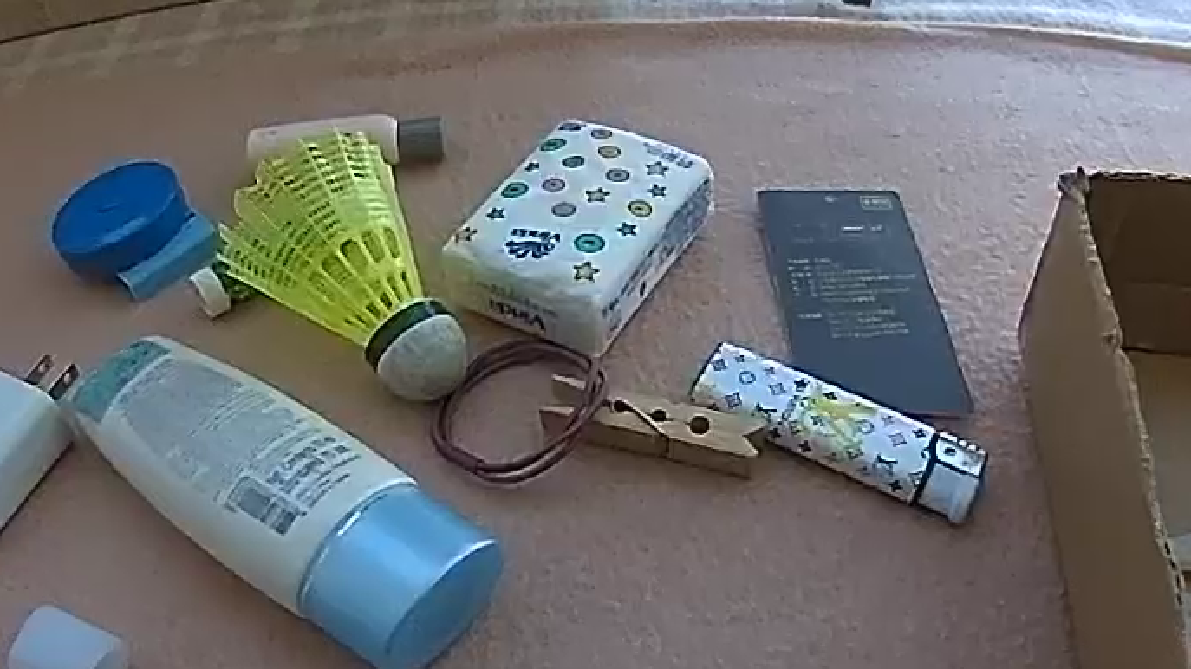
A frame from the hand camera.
Operator: If the image were mirrored left-to-right, which side would the blue cap at pixel 408,567 be on relative to the dark card at pixel 860,316, left or right?
Robot: right
Operator: If this photo were printed on thin paper and viewed from the back against a light, which side would the yellow shuttlecock be on, left or right?
Robot: right
Operator: Which way does the yellow shuttlecock travel if it's shoved inward, toward the photo's middle, left or right?
Robot: right
Operator: Placing cropped thumbnails of the blue cap at pixel 408,567 and the dark card at pixel 860,316 side by side in their original left-to-right order, which would be at the left end, the dark card at pixel 860,316 or the blue cap at pixel 408,567?
Robot: the blue cap
Operator: If the photo were read like a map with north at the top, which of the blue cap at pixel 408,567 or the yellow shuttlecock would be further north?
Robot: the yellow shuttlecock
Operator: Which of the yellow shuttlecock or the blue cap at pixel 408,567 sits with a smaller gap to the image's upper border?
Robot: the yellow shuttlecock
